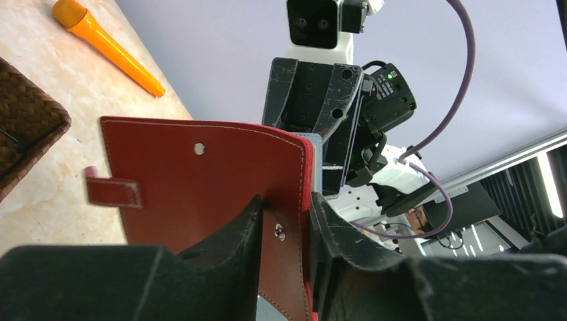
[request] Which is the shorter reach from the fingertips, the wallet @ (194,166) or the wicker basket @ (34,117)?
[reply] The wallet.
